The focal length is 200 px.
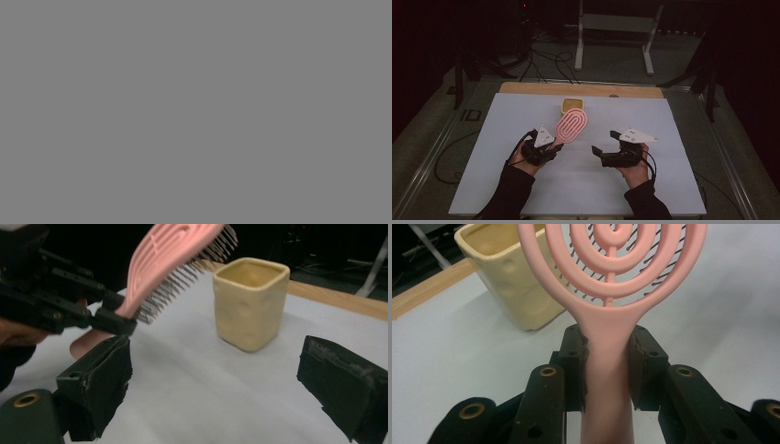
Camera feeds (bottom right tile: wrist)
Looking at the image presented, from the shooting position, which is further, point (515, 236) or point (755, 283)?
point (755, 283)

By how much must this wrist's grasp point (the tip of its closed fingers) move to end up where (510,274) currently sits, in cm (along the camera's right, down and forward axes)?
(-7.8, -6.1, 6.5)

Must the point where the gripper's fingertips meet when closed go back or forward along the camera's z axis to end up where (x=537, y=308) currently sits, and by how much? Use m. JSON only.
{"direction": "forward", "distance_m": 0.111}

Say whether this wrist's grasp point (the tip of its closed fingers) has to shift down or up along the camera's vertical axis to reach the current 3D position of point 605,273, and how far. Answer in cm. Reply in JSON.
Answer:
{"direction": "up", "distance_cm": 2.9}

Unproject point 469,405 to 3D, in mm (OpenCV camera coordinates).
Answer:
(-34, 21, 58)

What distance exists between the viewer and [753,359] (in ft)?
0.67

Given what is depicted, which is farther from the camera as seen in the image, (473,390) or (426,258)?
(426,258)

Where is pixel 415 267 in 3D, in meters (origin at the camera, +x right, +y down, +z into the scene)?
(-1.270, -0.496, 1.467)

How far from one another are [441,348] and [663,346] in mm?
279

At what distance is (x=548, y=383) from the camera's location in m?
0.06

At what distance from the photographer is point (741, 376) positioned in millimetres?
195

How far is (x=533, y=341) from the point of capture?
0.809 feet

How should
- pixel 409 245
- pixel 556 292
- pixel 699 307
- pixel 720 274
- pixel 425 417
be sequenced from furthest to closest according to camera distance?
pixel 409 245 → pixel 720 274 → pixel 699 307 → pixel 425 417 → pixel 556 292

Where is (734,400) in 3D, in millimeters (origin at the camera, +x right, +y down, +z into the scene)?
(138, 62, 184)

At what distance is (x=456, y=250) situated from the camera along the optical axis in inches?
60.85

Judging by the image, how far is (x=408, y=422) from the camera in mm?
207

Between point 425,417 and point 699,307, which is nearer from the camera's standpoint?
point 425,417

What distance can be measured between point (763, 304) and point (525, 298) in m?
0.28

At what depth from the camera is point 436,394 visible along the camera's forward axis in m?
0.22

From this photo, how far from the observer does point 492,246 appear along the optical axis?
22.6cm

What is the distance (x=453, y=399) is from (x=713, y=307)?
0.32 metres

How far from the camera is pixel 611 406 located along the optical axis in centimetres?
8.3

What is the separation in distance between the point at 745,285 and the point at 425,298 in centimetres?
49.5

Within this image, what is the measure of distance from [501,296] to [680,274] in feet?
0.58

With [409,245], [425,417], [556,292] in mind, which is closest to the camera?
[556,292]

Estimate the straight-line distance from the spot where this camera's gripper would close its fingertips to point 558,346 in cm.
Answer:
13.2

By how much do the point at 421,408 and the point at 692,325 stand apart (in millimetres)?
319
